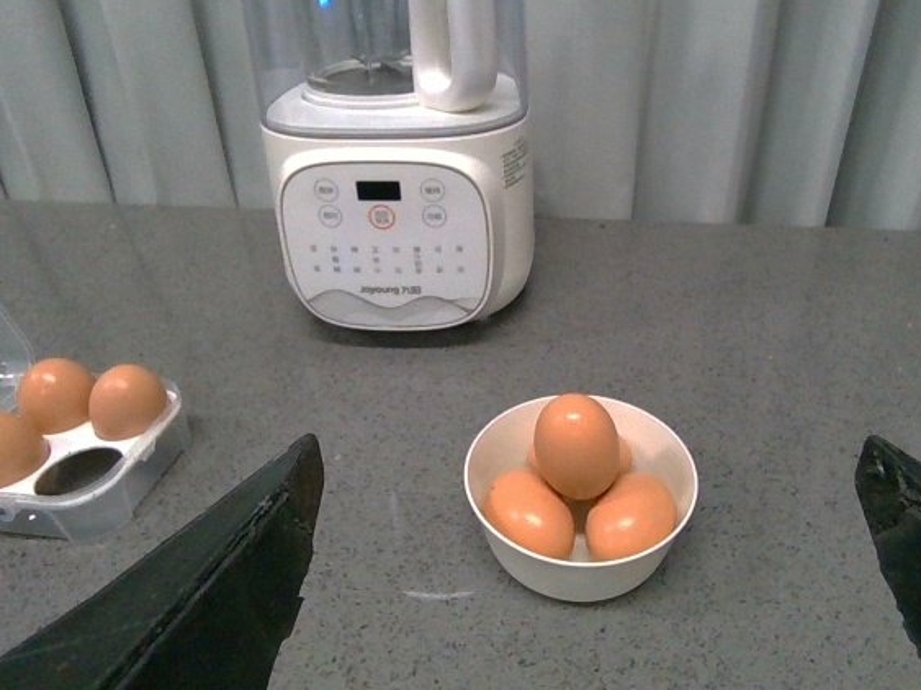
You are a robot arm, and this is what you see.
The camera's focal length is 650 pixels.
How far do I shift left or right to line up with the white bowl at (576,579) in centimeters?
right by 1.6 cm
In the left-right direction, how far is the brown egg at (128,394) from the fingers?
(1) right by 24.3 cm (2) left by 24.3 cm
2
Where is the white bowl vertically relative to where my hand is pointing, in the wrist camera image?
(1) up by 19.0 cm (2) down by 19.0 cm
2
Determine if the end effector, advanced 30 cm along its pointing direction, would still be short of the white bowl.
(1) Yes (2) No
2
How far forward along the gripper's axis does the brown egg at (128,394) sit relative to the gripper's fingertips?
(1) 41.3 cm (2) 22.8 cm (3) 12.6 cm (4) 6.9 cm
2
